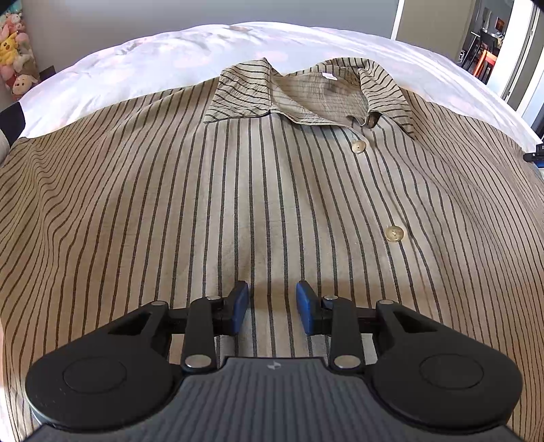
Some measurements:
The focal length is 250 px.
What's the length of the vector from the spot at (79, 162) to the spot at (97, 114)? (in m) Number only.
0.101
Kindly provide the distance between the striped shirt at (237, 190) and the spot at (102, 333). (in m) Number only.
0.158
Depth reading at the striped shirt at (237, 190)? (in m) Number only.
0.204
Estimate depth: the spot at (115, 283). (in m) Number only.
0.158
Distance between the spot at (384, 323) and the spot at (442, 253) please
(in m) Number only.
0.145
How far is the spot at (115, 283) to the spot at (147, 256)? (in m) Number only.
0.033
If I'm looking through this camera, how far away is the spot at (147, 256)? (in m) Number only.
0.172
